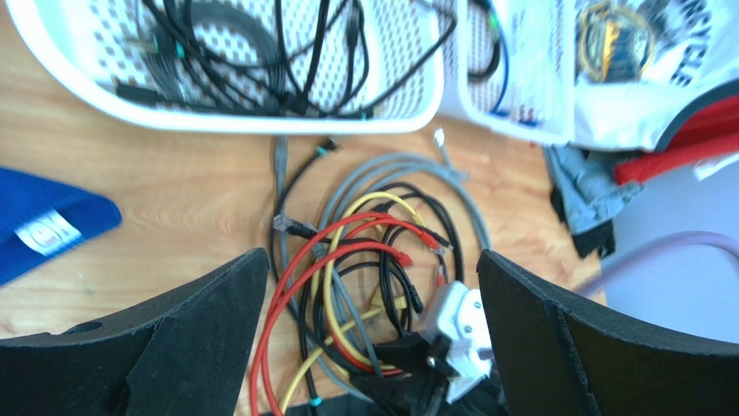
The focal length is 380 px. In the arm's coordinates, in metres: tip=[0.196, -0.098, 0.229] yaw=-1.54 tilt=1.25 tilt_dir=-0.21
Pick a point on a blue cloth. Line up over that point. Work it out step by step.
Blue cloth: at (34, 195)
Spot straight below the gripper: (221, 292)
Gap right in the image ~ -0.132 m
Gap up in the image ~ 0.053 m
Image right, in the arm's axes = (cos(yaw), sin(yaw)) = (cos(-1.54), sin(-1.54)) = (0.031, -1.000)
Image up, in the arm's axes = (-sin(yaw), cos(yaw)) = (1.000, 0.031)
Move = gap right * image right + gap up * image up = -0.132 * (0.031, -1.000) + 0.053 * (1.000, 0.031) = (0.049, 0.134) m
New position = tip + move = (0.196, -0.098) + (0.049, 0.134) = (0.245, 0.036) m
Length of the move = sqrt(0.049**2 + 0.134**2) = 0.143 m
Lined up before the move (within 0.02 m)? 0.143 >= 0.02, so no
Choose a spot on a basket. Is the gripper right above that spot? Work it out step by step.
Basket: at (75, 30)
Spot straight below the gripper: (221, 292)
Gap right in the image ~ -0.136 m
Gap up in the image ~ 0.180 m
Image right, in the arm's axes = (cos(yaw), sin(yaw)) = (cos(-1.54), sin(-1.54)) = (0.031, -1.000)
Image up, in the arm's axes = (-sin(yaw), cos(yaw)) = (1.000, 0.031)
Move = gap right * image right + gap up * image up = -0.136 * (0.031, -1.000) + 0.180 * (1.000, 0.031) = (0.176, 0.142) m
New position = tip + move = (0.196, -0.098) + (0.176, 0.142) = (0.372, 0.044) m
Length of the move = sqrt(0.176**2 + 0.142**2) = 0.226 m
Lined up (within 0.02 m)? 0.226 >= 0.02, so no
